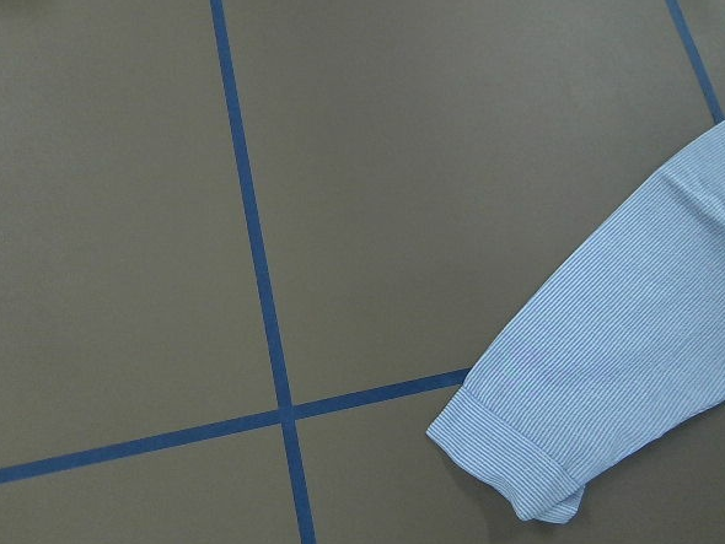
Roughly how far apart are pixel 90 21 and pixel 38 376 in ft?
0.958

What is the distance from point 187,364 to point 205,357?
0.045 ft

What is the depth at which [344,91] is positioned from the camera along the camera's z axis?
0.471 meters

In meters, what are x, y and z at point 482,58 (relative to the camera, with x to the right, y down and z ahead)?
(0.102, -0.182, 0.484)

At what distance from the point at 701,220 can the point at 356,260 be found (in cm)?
27.8

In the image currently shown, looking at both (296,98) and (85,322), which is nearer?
(85,322)

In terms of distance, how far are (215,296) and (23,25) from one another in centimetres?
28.6

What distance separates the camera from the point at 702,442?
416 millimetres

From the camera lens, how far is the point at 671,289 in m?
0.441

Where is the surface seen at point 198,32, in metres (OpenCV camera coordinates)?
(-0.137, -0.201, 0.478)

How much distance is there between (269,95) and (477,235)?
20.4 centimetres

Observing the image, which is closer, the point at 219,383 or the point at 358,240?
the point at 219,383

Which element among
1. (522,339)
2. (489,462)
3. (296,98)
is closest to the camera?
(489,462)

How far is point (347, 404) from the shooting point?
413mm

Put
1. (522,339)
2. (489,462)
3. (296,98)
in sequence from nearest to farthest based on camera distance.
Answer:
1. (489,462)
2. (522,339)
3. (296,98)

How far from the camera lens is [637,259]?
44.5 centimetres

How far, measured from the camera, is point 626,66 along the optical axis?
48.8 cm

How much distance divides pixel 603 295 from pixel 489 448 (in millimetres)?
148

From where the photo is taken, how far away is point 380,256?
439 mm

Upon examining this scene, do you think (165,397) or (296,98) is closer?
(165,397)

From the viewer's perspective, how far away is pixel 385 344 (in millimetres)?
424

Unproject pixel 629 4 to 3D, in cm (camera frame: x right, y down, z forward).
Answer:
(23.8, -23.9, 50.4)

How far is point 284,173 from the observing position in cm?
45.1
